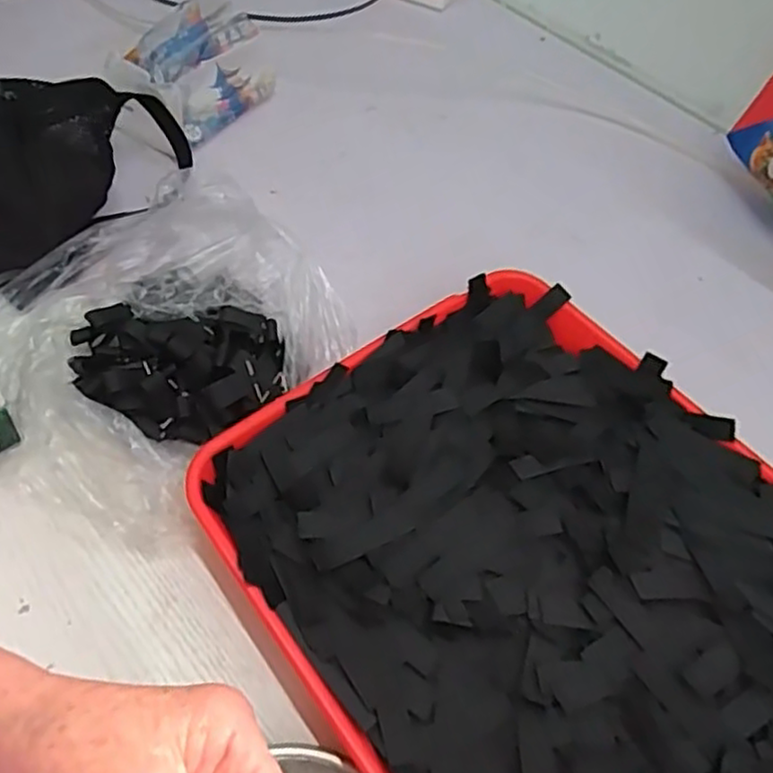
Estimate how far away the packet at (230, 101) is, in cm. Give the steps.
Endpoints: (185, 136), (271, 75)
Physical size ~ 9.8 cm
Apparent size = sqrt((271 - 185)**2 + (136 - 75)**2) = 105 px
Focal length ~ 700 px
Depth = focal length * physical size / apparent size = 700 * 9.8 / 105 = 65.3 cm
